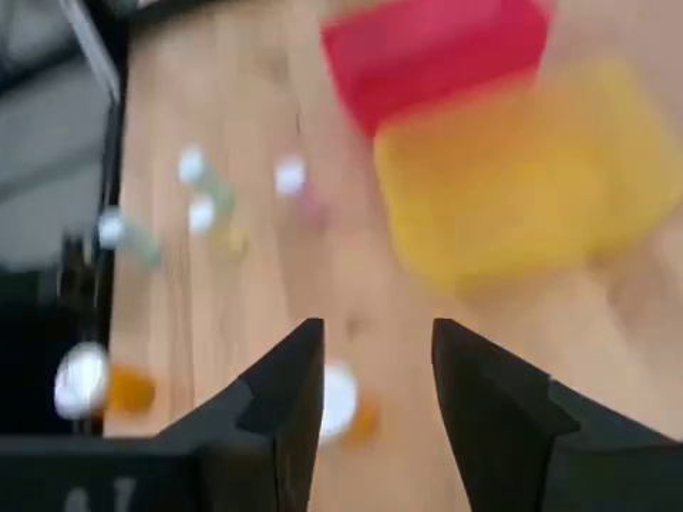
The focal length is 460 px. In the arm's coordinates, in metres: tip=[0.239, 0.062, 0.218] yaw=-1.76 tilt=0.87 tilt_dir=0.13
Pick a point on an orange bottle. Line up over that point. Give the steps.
Orange bottle: at (342, 401)
Going straight down, the gripper lands at: (478, 430)
Error right in the image ≈ -0.071 m
Error up in the image ≈ 0.012 m
Image right, in the arm's axes = (cos(yaw), sin(yaw)) = (cos(-1.76), sin(-1.76)) = (-0.188, -0.982)
Image up, in the arm's axes = (-sin(yaw), cos(yaw)) = (0.982, -0.188)
Move = error right × image right + error up × image up = -0.071 × (-0.188, -0.982) + 0.012 × (0.982, -0.188) = (0.025, 0.067) m
New position = tip + move = (0.239, 0.062) + (0.025, 0.067) = (0.264, 0.129) m
Length of the move = √(0.025² + 0.067²) = 0.072 m
Lined up before the move (within 0.02 m)? 0.072 ≥ 0.02, so no
